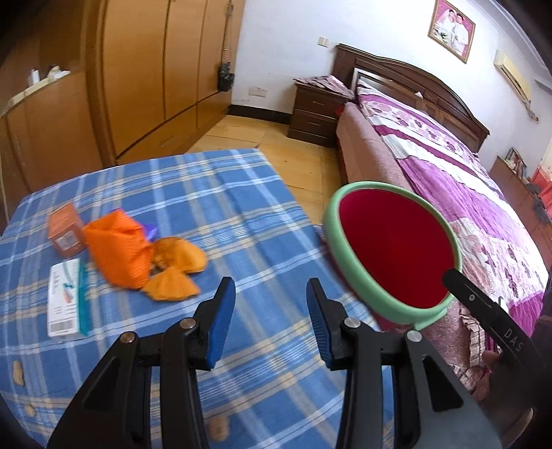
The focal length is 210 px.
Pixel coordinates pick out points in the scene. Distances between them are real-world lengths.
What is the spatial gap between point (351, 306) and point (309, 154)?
5.248 ft

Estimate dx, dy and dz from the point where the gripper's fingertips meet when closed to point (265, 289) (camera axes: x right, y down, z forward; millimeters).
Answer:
(-8, 27, 79)

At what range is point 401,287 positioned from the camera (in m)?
0.380

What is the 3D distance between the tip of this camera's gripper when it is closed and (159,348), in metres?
0.080

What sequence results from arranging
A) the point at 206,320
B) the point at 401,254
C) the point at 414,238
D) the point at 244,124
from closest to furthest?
the point at 206,320
the point at 414,238
the point at 401,254
the point at 244,124

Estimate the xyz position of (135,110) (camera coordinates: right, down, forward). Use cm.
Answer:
(-59.2, -50.5, 66.2)

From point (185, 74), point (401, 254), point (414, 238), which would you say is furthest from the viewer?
point (185, 74)

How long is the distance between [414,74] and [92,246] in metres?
2.431

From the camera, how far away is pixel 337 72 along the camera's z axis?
59.61 inches

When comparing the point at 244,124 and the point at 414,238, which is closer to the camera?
the point at 414,238

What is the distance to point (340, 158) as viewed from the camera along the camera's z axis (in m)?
1.441

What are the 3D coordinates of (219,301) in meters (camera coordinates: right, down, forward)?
(-0.026, 0.034, 0.094)

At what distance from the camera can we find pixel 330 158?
165.7cm

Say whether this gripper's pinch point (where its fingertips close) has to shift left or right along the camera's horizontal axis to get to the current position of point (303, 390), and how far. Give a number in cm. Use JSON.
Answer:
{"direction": "right", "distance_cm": 2.7}

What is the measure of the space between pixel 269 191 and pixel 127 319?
0.841 ft

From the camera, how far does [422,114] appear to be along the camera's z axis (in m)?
1.411

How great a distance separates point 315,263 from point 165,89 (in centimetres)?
111.1

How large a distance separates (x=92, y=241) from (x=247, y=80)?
7.029ft

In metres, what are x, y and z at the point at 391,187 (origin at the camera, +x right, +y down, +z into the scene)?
(0.214, -0.075, 0.337)

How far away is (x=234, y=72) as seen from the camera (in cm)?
165.2

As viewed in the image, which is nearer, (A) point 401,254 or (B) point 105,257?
(B) point 105,257

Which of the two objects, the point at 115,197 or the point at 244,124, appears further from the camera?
the point at 244,124

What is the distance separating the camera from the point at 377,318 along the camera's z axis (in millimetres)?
212

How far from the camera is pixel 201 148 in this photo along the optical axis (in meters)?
1.436

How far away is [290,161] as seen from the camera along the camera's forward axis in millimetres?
1500

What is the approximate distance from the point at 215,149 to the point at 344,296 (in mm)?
1494

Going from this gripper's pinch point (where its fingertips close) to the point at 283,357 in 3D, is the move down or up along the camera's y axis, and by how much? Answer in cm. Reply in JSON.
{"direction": "down", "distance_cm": 8.0}
